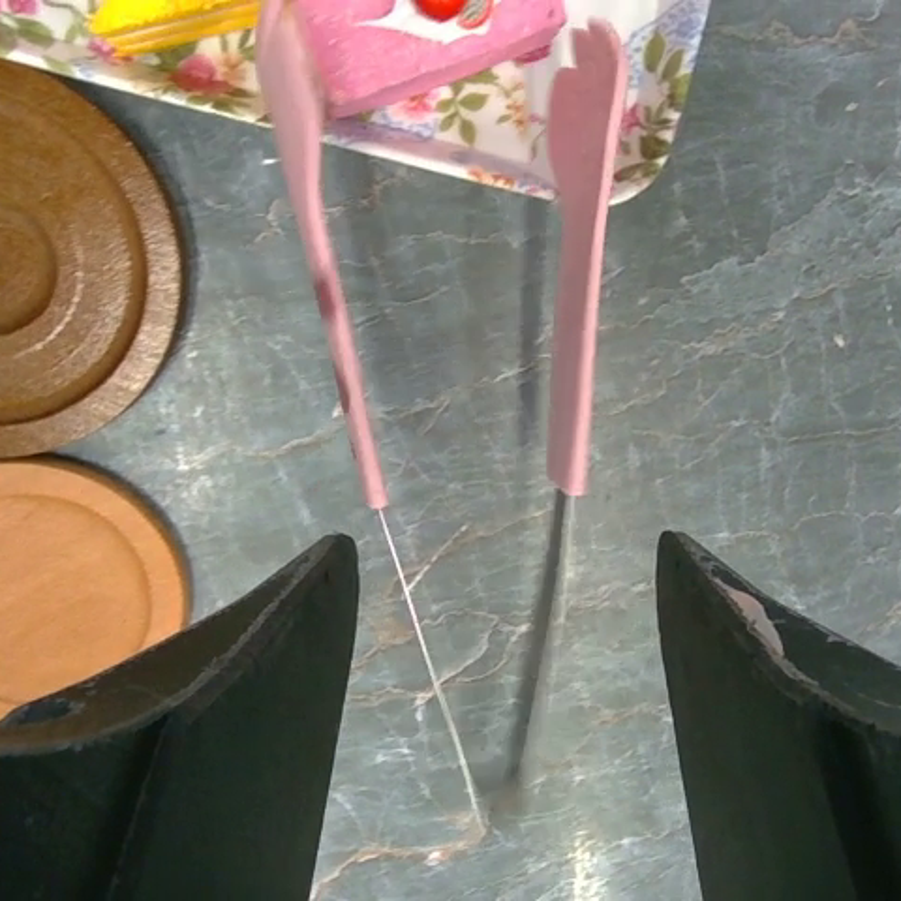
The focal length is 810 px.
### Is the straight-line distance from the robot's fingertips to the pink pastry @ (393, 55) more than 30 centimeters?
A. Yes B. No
B

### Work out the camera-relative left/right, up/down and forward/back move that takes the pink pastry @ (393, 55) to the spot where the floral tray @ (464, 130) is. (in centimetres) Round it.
2 centimeters right; 1 centimeter down; 3 centimeters forward

